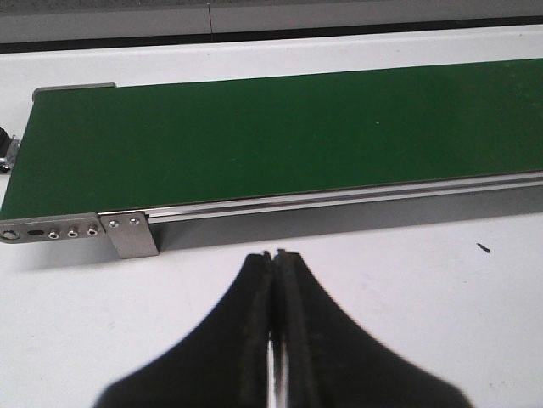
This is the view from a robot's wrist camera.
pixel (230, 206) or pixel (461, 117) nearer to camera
Pixel (230, 206)
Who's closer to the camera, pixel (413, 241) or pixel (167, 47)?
Pixel (413, 241)
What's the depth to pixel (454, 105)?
15.9 inches
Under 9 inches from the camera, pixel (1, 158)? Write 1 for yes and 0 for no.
0
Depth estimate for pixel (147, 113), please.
15.4 inches
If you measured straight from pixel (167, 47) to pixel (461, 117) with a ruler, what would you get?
15.2 inches
